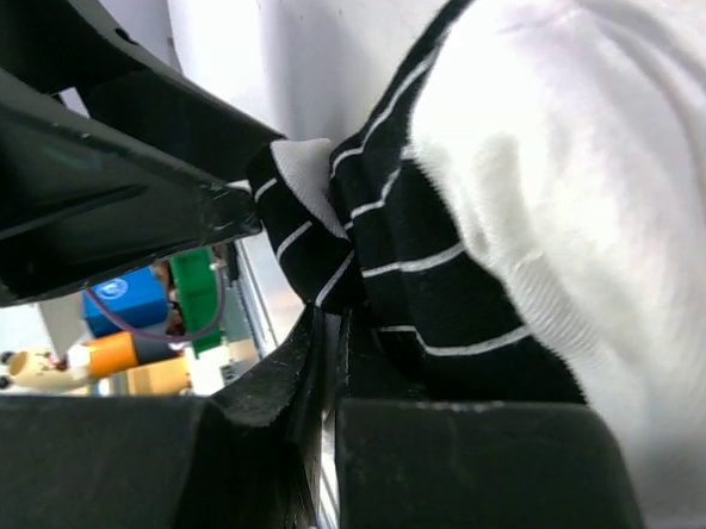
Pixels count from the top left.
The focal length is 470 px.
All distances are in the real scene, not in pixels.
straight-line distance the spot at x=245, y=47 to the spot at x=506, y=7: 210 millimeters.
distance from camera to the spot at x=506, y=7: 59 millimeters.
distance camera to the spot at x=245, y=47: 239 millimeters.
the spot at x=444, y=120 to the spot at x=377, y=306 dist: 58 millimeters.
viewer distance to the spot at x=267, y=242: 313 millimeters.
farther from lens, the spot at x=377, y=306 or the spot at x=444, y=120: The spot at x=377, y=306.
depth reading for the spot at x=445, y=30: 68 millimeters.
